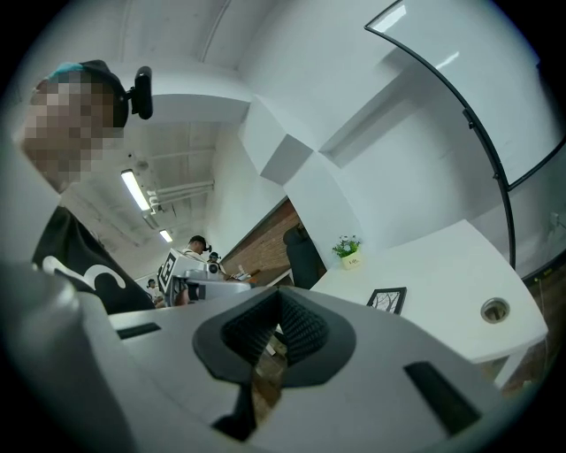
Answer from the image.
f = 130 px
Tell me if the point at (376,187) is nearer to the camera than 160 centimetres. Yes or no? yes
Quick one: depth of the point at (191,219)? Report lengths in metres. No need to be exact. 3.90 metres
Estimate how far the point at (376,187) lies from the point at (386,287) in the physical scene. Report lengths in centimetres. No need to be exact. 61 centimetres
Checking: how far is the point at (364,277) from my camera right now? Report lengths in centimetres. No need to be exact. 52 centimetres
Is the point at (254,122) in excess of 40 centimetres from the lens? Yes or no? yes
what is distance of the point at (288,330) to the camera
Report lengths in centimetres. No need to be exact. 9 centimetres
